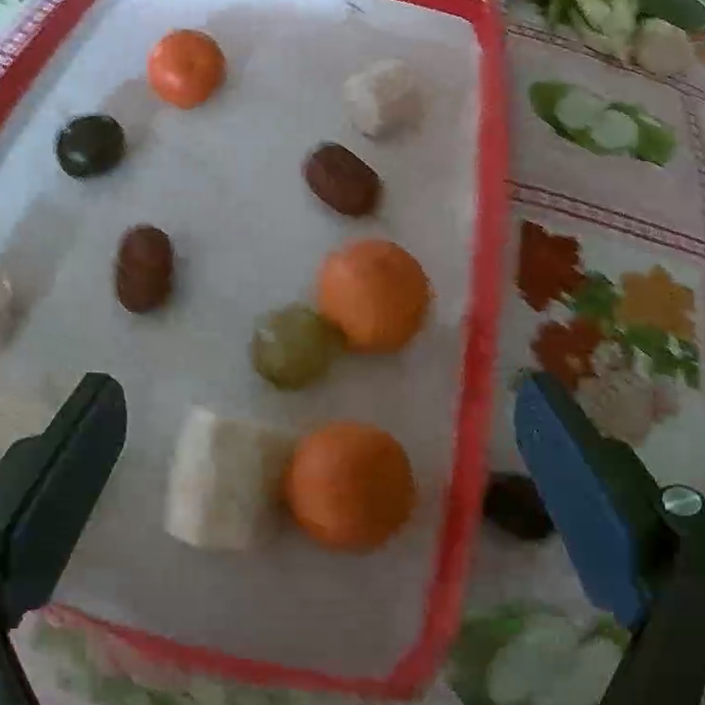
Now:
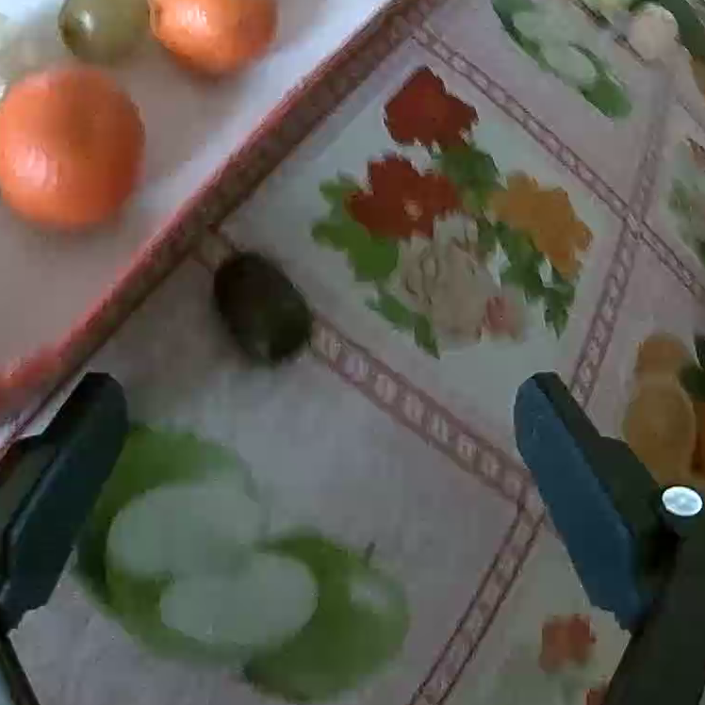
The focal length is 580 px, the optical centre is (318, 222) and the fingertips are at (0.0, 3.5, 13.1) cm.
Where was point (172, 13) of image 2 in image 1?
[358, 326]
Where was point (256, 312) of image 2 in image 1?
[518, 515]
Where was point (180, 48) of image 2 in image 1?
[372, 347]
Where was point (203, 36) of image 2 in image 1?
[389, 332]
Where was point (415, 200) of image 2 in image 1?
[572, 353]
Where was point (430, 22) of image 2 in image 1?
[505, 170]
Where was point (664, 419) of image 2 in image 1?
out of view
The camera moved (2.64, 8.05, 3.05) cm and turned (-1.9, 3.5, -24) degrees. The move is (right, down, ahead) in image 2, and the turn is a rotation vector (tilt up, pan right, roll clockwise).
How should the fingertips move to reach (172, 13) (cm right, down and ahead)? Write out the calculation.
Match in image 1: (358, 326)
Lens distortion: large, but it has little effect on this depth
Without the rotation = (358, 326) rotated by (1.9, -3.5, 24) degrees = (282, 307)
Disparity in y = 307 - 13 = 294 px
Pixels from centre = 307 - 222 = 85 px
Depth = (focal length × move down - pixels from centre × move ahead) / disparity = (580 × 8.05 - 85 × 3.05) / 294 = (4669 - 259.25) / 294 = 4409.75 / 294 = 15.0 cm
Right of the camera ≈ -4.0 cm
Down from the camera ≈ -5.8 cm
From the fingertips = (right, down, depth) - fingertips = (-4.0, -5.8, 15.0) - (0.0, 3.5, 13.1) = (-4.0, -9.3, 1.9) cm
Between the fingers? no
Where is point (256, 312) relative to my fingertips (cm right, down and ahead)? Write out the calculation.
Match in image 1: (518, 515)
Lens distortion: too large to triangulate
Depth by eye ≈ 12.7 cm
Right of the camera = (x - centre x) × depth / focal length = (256 - 318) × 12.7 / 580 = -1.4 cm
Down from the camera = (y - centre y) × depth / focal length = (312 - 222) × 12.7 / 580 = 2.0 cm
From the fingertips = (right, down, depth) - fingertips = (-1.4, 2.0, 12.7) - (0.0, 3.5, 13.1) = (-1.4, -1.5, -0.4) cm
Between the fingers? maybe
